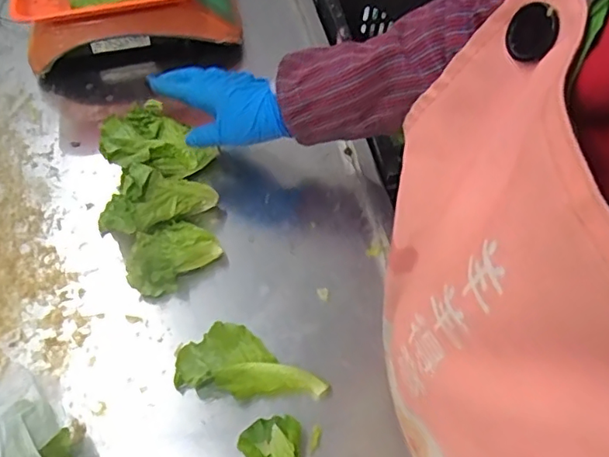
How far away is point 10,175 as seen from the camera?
62.8cm

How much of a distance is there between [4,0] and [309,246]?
0.642 meters

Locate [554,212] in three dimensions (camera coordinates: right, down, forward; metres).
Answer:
(0.077, -0.006, 0.186)

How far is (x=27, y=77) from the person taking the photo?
0.719 meters

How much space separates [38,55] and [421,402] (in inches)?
25.14

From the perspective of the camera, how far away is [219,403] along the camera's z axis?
50.7 centimetres

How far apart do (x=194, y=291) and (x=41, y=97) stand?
373 mm

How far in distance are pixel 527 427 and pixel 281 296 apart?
1.162ft

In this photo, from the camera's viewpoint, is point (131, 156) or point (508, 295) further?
point (131, 156)

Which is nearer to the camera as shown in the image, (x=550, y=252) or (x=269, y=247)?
(x=550, y=252)

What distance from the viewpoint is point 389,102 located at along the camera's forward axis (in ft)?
1.661

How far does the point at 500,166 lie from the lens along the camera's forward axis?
23.8cm

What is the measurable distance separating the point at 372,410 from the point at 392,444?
0.104ft

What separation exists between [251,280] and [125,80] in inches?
15.40

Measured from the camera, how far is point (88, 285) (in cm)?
55.7

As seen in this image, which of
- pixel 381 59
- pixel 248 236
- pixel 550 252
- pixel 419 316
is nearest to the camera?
pixel 550 252

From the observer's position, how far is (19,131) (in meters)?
0.661

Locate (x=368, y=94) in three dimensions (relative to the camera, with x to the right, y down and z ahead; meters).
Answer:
(0.056, -0.121, 0.504)

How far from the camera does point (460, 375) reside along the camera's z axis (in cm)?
24.5

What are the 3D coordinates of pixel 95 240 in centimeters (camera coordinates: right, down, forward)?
(-23.3, 1.4, 58.8)

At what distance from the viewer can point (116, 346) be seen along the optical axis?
525mm

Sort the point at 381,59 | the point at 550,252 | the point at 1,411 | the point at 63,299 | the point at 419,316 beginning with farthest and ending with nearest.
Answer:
1. the point at 63,299
2. the point at 381,59
3. the point at 1,411
4. the point at 419,316
5. the point at 550,252

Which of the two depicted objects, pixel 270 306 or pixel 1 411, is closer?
pixel 1 411
